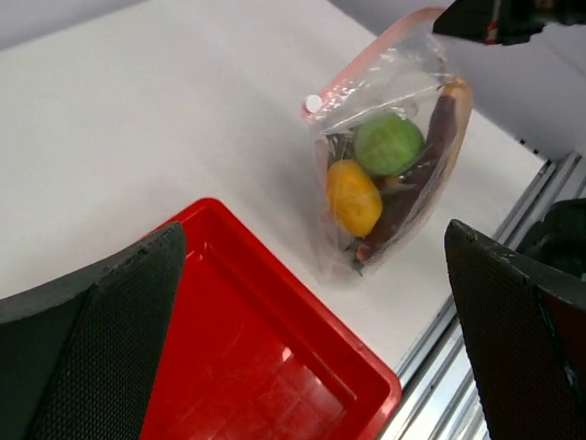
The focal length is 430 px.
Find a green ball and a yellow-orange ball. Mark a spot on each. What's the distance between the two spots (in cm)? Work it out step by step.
Green ball: at (389, 143), depth ≈ 45.4 cm
Yellow-orange ball: at (354, 196), depth ≈ 47.3 cm
Difference across the image ≈ 6.7 cm
Depth difference = 47.3 - 45.4 = 1.9 cm
Distance = sqrt(difference across the image^2 + depth difference^2) = sqrt(6.7^2 + 1.9^2) = 7.0 cm
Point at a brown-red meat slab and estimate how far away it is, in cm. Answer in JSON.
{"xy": [420, 171], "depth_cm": 45.7}
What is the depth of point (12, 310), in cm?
7.4
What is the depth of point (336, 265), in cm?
54.9
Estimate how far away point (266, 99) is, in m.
0.69
